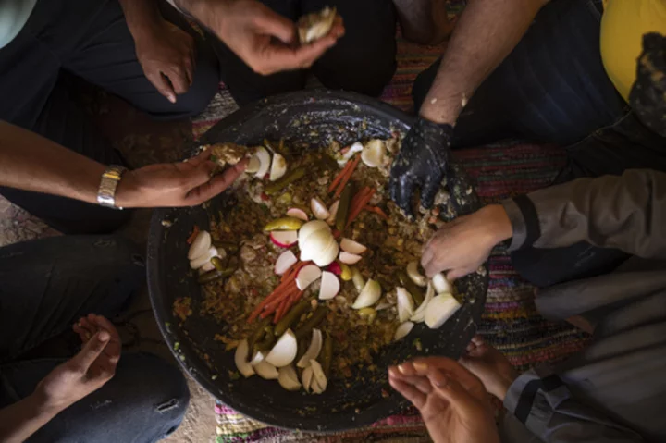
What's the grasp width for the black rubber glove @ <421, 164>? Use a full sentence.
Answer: Edge to edge, the black rubber glove @ <421, 164> spans 9.0 cm.
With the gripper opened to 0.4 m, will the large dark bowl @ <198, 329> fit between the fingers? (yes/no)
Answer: No
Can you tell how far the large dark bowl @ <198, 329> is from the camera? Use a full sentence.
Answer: The range from the camera to the large dark bowl @ <198, 329> is 110.7 cm.
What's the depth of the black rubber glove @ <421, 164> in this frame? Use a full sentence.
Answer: The z-distance from the camera to the black rubber glove @ <421, 164> is 109.4 cm.
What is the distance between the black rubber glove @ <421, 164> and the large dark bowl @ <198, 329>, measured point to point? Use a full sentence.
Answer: The black rubber glove @ <421, 164> and the large dark bowl @ <198, 329> sit about 48.6 cm from each other.
